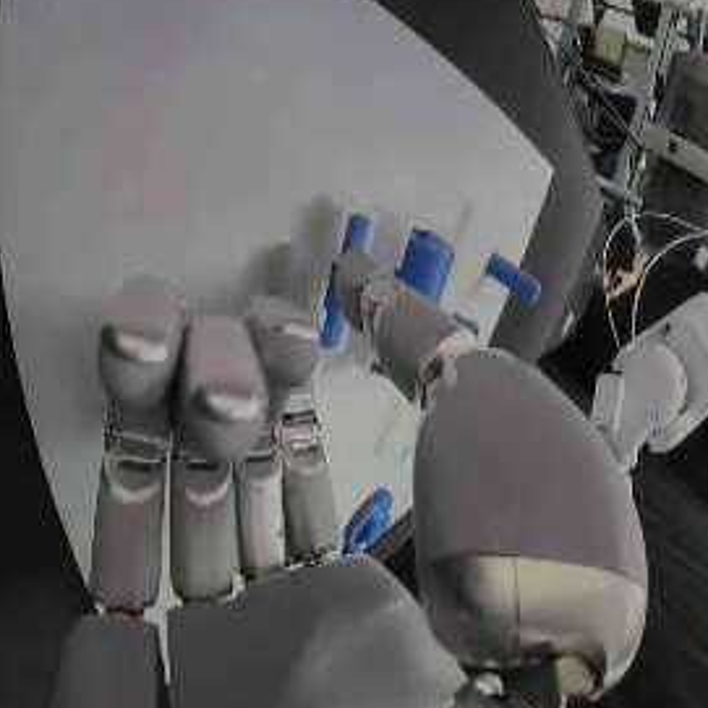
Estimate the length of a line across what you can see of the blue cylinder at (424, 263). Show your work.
Actual size ≈ 2.1 cm
Opposite edges: (403, 255), (447, 272)
Size in pixels = √((447 − 403)² + (272 − 255)²) = 47 px
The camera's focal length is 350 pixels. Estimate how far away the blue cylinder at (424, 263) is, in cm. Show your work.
Distance = focal length × actual size ÷ size in pixels = 350 × 2.1 ÷ 47 = 15.6 cm
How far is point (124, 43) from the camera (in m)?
0.064
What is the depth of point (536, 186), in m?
0.271
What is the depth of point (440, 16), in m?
0.125
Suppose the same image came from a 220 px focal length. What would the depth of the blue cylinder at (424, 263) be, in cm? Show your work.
Distance = focal length × actual size ÷ size in pixels = 220 × 2.1 ÷ 47 = 9.8 cm
